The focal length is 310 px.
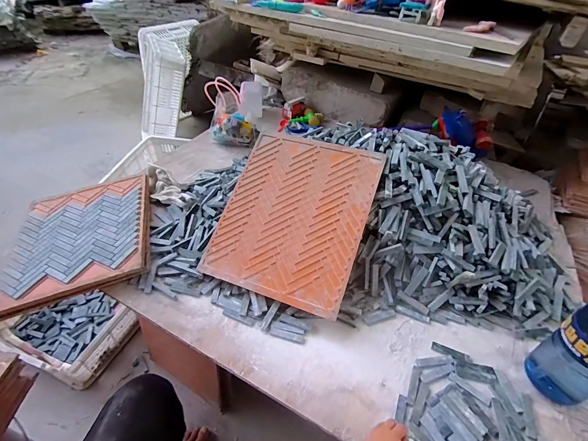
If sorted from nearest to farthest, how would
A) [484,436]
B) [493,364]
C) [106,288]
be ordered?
[484,436]
[493,364]
[106,288]

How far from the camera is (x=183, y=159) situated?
3.309ft

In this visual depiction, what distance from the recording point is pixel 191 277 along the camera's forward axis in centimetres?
66.2

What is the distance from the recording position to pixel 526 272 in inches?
23.97

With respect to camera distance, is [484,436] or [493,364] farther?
[493,364]

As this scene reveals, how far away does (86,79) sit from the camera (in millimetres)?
2064

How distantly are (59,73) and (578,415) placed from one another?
2.80 metres

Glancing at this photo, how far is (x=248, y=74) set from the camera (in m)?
1.52

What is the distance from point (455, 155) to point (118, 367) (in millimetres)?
1182

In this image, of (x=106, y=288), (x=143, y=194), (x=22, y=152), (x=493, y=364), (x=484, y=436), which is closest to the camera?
(x=484, y=436)

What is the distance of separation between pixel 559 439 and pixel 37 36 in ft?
10.07

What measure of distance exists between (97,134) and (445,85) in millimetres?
1733

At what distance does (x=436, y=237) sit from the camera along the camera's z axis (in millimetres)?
628

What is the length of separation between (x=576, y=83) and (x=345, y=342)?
4.158 ft

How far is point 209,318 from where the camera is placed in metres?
0.62

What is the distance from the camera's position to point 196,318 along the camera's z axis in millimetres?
610

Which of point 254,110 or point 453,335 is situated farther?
point 254,110

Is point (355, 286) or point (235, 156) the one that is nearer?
point (355, 286)

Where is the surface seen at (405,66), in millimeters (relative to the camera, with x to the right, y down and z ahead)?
(368, -510, 1014)

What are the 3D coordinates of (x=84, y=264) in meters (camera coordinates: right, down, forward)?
(-0.440, 0.092, 0.642)

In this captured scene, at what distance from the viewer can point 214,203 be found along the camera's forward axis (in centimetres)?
77.0

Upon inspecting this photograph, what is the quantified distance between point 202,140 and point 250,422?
921 millimetres

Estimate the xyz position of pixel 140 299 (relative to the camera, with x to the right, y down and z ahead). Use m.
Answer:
(-0.315, 0.163, 0.628)
